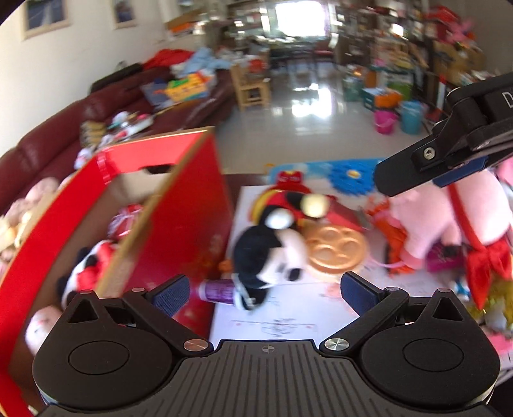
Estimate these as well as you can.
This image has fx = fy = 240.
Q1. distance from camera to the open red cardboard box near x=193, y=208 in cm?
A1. The open red cardboard box near x=193, y=208 appears at a camera distance of 33.2 centimetres.

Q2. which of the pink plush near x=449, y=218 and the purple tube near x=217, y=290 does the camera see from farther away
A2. As for the pink plush near x=449, y=218 and the purple tube near x=217, y=290, the farther away is the purple tube.

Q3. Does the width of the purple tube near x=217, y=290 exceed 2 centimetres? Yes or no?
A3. yes

